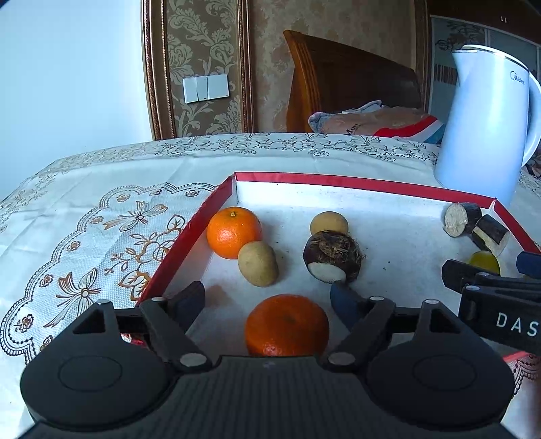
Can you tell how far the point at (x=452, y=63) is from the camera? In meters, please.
The depth is 2.129 metres.
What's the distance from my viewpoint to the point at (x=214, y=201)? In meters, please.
Close to 0.218 metres.
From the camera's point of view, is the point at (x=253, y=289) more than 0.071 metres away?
yep
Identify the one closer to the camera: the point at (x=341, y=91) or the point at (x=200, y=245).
The point at (x=200, y=245) is closer.
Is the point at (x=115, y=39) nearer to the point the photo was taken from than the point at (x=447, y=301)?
nope
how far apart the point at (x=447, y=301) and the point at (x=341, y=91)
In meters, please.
I'd say 1.267 metres.
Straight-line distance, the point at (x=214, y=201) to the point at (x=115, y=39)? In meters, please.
Best guess: 0.769 metres.
